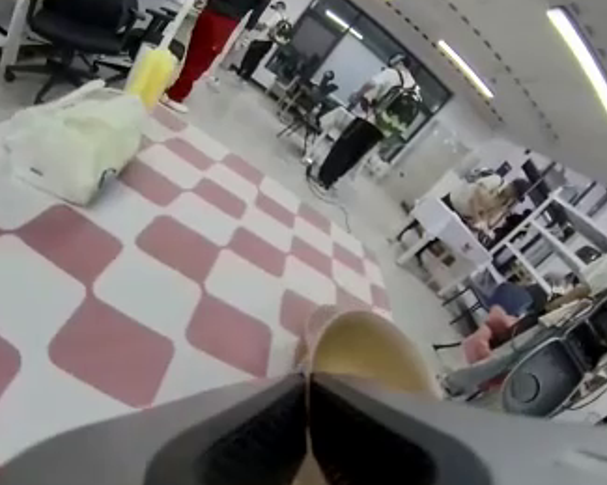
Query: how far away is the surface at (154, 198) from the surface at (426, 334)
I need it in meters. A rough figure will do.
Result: 2.4 m or so.
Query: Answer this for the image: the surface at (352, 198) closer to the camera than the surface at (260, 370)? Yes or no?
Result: no
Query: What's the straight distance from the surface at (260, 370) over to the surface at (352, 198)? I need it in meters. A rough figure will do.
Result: My estimate is 3.5 m.
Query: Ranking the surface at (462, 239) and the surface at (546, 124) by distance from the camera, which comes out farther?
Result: the surface at (546, 124)
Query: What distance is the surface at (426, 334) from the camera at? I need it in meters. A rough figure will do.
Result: I'd estimate 2.2 m.
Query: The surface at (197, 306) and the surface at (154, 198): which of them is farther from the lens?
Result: My answer is the surface at (154, 198).
